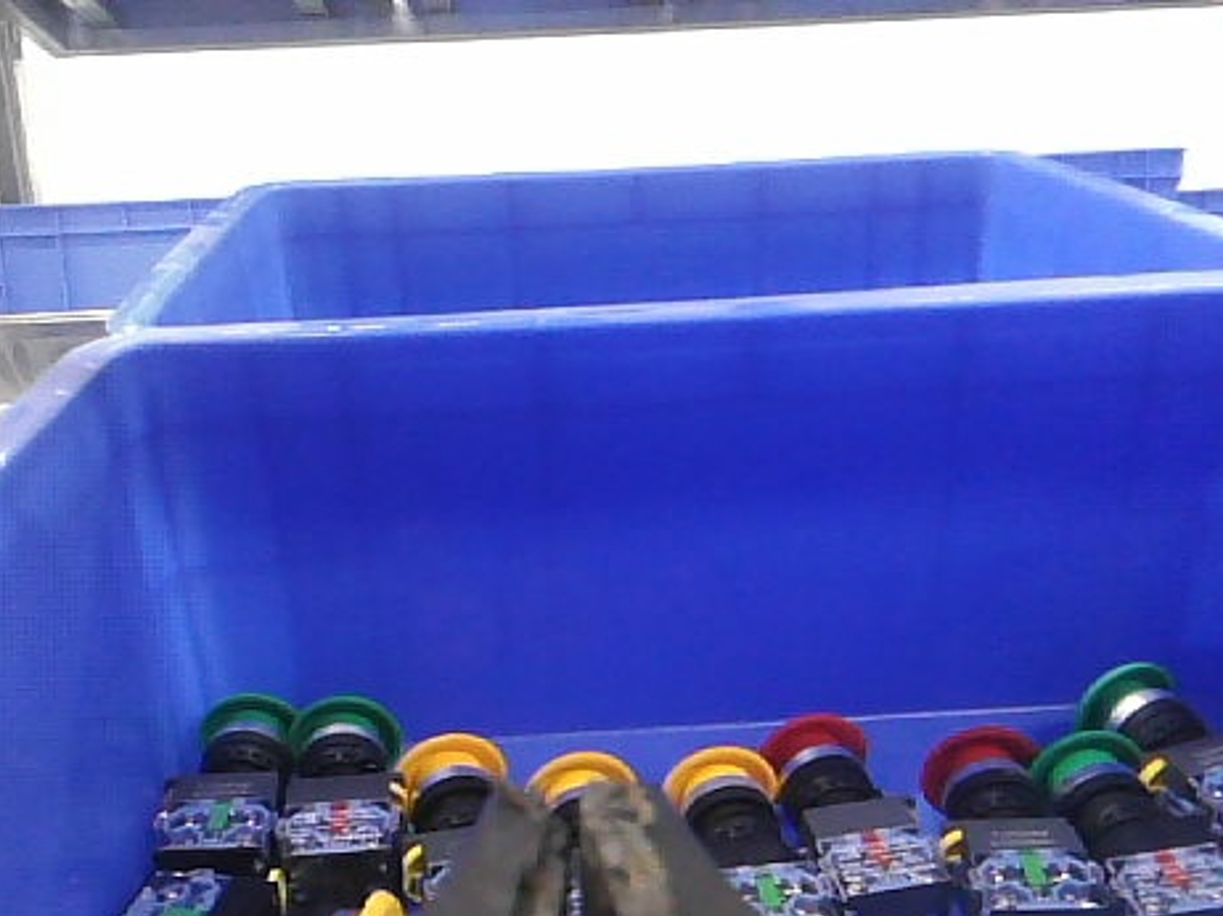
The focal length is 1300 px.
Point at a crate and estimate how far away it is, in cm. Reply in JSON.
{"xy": [451, 244], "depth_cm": 69.6}
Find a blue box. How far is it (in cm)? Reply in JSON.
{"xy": [657, 530], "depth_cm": 44.8}
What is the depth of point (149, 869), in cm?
39.1
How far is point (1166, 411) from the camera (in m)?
0.44
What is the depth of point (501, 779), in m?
0.38
